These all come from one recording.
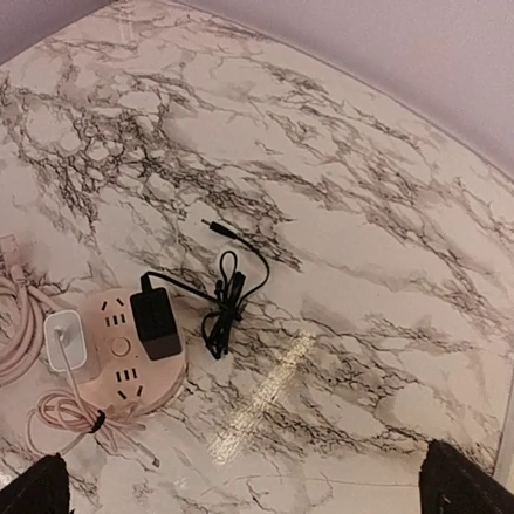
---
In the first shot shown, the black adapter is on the left.
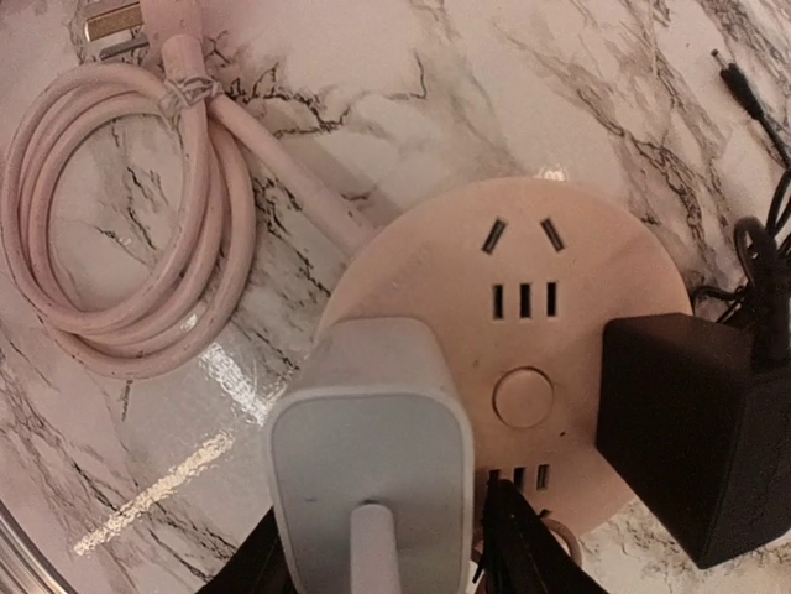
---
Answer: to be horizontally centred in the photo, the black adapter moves left.
